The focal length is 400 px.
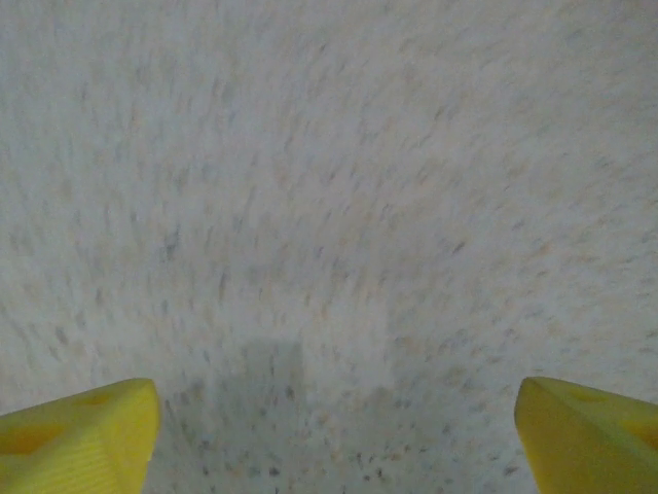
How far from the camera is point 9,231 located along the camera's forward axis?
0.137m

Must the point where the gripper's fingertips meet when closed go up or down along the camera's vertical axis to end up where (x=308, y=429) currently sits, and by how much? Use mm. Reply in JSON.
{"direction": "down", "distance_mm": 25}

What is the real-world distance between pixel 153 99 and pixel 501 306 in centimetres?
16.2

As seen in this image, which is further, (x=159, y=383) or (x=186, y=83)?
(x=186, y=83)

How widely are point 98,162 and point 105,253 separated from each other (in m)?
0.037

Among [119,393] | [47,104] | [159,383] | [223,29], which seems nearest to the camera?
[119,393]

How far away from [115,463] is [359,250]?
103 mm

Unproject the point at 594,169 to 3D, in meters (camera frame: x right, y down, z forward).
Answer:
(0.124, -0.039, 0.188)

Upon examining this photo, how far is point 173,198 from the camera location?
0.493 ft

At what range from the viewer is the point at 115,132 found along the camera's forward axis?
155mm

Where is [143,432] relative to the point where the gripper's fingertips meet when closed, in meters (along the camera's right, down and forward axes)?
(-0.042, 0.005, -0.005)

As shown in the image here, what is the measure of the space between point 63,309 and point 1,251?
30 mm

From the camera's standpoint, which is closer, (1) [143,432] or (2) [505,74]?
(1) [143,432]

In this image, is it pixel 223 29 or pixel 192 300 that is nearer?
pixel 192 300

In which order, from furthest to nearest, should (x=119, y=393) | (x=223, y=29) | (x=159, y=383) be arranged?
1. (x=223, y=29)
2. (x=159, y=383)
3. (x=119, y=393)

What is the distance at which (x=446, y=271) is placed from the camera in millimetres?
159

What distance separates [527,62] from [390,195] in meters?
0.112

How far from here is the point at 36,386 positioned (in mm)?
124

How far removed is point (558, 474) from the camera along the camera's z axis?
0.255ft

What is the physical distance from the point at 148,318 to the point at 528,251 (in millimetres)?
150

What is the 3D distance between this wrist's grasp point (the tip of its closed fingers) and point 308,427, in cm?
4.8

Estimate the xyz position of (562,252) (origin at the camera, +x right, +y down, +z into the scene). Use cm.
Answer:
(9.9, 0.1, 17.1)

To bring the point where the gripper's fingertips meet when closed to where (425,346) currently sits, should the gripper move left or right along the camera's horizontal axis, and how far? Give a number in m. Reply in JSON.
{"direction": "right", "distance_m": 0.033}

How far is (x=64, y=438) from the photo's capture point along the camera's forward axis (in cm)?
6.5

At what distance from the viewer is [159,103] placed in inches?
6.37

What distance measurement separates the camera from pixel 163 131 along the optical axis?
15.8 centimetres

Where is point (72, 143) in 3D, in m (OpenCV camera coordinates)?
(-0.098, -0.041, 0.151)
